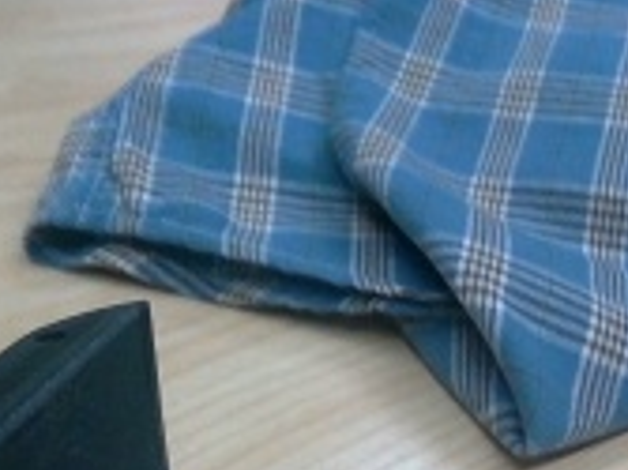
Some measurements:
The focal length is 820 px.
I want the depth gap: how far behind the spot at pixel (535, 235) is the spot at pixel (347, 39)?
1: 0.02 meters
2: 0.11 meters
3: 0.03 meters
4: 0.06 meters
-> 4
I want the depth gap: how far behind the spot at pixel (626, 208) is the spot at pixel (479, 65)?
1: 0.05 meters
2: 0.01 meters
3: 0.10 meters
4: 0.02 meters
-> 1
I want the depth gap: how far behind the spot at pixel (400, 453) is the spot at pixel (227, 197)?
1: 0.06 meters
2: 0.12 meters
-> 1
Estimate the camera's range to the spot at pixel (272, 152).
1: 0.41 meters
2: 0.24 meters
-> 2
Distance between the spot at pixel (347, 39) and the spot at pixel (535, 235) please
1: 0.25 meters
2: 0.16 meters
3: 0.10 meters
-> 3
